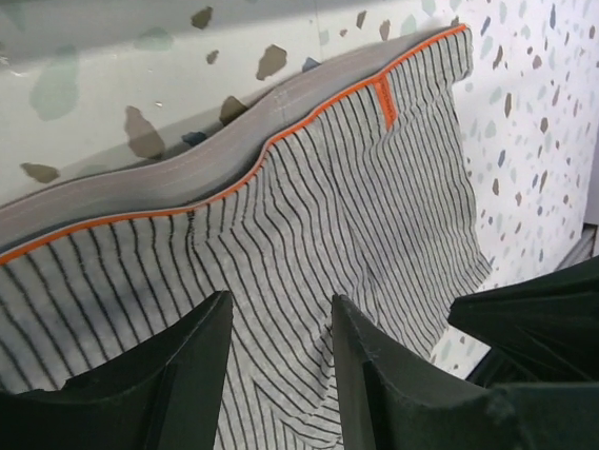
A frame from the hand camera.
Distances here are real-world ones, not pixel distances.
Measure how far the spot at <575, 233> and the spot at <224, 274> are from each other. approximately 60.9 centimeters
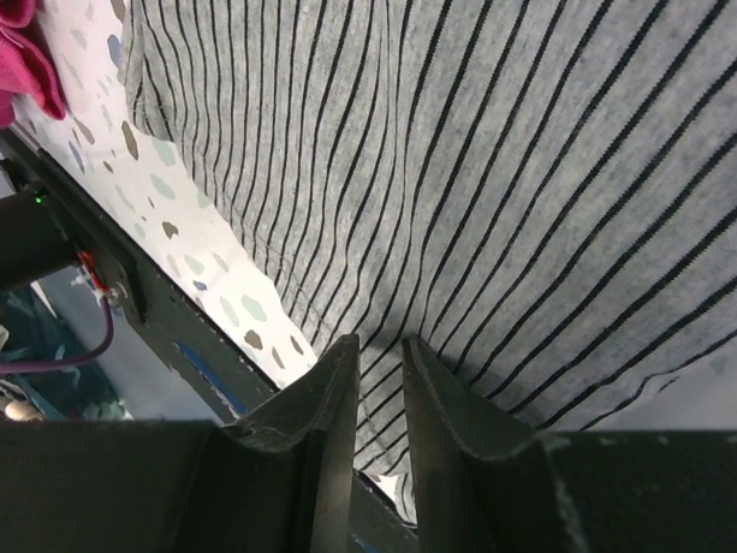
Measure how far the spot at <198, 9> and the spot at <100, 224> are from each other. approximately 23.9 centimeters
